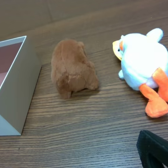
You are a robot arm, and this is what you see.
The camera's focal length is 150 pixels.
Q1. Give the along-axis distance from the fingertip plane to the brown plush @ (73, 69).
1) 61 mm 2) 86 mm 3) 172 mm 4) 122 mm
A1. 3

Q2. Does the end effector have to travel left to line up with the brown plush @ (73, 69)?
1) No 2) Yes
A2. 1

